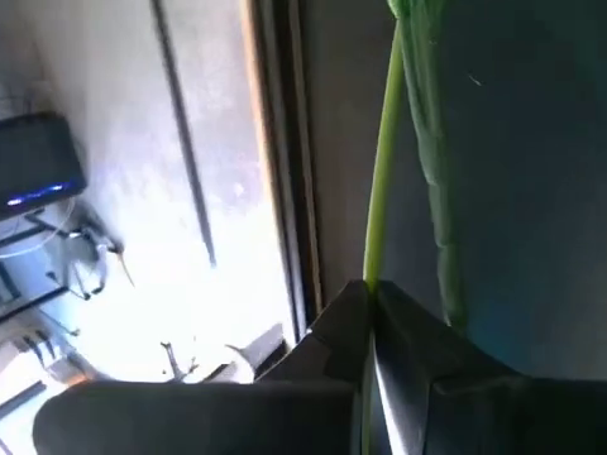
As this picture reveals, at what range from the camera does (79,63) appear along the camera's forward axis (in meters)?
2.11

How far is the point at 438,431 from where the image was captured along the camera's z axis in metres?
0.06

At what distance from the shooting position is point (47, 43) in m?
2.22

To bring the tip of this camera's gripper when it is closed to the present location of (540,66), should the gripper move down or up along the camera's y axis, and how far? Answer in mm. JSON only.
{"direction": "up", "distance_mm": 97}

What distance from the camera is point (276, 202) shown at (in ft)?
1.04

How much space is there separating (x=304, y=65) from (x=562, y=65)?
0.15 m

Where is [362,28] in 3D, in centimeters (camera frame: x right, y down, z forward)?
(3.4, -11.5, 23.4)

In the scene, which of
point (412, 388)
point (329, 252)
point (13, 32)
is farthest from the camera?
point (13, 32)

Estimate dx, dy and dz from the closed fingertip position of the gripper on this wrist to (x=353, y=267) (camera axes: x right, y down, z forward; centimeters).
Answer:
(2.1, 1.1, 21.0)

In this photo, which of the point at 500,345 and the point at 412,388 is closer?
the point at 412,388

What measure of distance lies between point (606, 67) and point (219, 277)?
206.3 cm

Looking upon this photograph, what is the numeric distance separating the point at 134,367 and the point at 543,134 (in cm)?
389.9

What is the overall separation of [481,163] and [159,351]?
3211 millimetres

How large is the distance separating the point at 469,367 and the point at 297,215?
0.26m

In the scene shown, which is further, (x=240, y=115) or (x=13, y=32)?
(x=13, y=32)

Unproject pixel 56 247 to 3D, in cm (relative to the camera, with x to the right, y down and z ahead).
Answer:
(-180.6, 14.5, 313.1)

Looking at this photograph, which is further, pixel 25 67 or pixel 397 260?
pixel 25 67

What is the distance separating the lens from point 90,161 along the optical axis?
2.47 meters

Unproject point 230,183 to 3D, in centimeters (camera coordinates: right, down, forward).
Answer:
(-30.2, -18.3, 175.3)

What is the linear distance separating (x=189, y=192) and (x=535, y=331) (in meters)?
1.87

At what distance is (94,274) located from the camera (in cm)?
309.1

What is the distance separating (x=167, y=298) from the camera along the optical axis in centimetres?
262.7

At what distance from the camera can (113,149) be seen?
2262mm

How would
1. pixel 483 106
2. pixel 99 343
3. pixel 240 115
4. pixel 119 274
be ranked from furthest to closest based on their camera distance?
pixel 99 343, pixel 119 274, pixel 240 115, pixel 483 106

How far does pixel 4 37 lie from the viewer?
97.51 inches

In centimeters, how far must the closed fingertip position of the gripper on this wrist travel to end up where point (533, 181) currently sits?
15.1

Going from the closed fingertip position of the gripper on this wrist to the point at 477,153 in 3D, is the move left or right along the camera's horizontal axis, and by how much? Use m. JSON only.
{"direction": "right", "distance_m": 0.078}
